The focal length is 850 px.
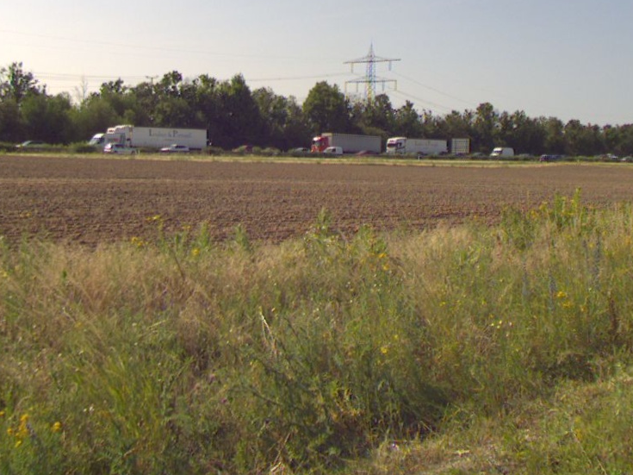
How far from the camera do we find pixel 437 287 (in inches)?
294

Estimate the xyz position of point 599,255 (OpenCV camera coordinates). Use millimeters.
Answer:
(2770, 149, 8774)

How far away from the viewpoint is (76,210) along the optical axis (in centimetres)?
1422

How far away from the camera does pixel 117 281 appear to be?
6.30 meters

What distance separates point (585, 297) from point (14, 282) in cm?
491

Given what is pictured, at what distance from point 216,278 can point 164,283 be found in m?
0.46

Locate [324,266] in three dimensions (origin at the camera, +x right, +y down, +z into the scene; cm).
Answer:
(5, 24, 777)

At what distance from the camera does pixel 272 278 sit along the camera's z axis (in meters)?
7.09

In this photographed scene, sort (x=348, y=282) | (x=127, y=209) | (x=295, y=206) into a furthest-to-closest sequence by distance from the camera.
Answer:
(x=295, y=206) > (x=127, y=209) > (x=348, y=282)

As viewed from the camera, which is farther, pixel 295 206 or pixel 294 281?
pixel 295 206

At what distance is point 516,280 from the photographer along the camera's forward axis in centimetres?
783

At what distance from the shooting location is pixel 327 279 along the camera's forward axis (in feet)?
24.3

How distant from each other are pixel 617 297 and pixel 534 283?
27.8 inches

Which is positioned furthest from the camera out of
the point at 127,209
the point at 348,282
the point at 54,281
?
the point at 127,209

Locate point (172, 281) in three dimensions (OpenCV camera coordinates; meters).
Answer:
(-1.19, 0.34, 7.00)

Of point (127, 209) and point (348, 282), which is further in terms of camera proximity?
point (127, 209)

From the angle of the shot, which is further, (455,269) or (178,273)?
(455,269)

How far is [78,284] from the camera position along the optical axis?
633 cm

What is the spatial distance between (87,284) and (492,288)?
3.45m

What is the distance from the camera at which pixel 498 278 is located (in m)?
8.54

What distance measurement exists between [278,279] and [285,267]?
0.58 meters

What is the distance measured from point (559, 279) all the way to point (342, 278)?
2.36 m

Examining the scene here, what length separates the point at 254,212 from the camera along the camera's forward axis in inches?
616
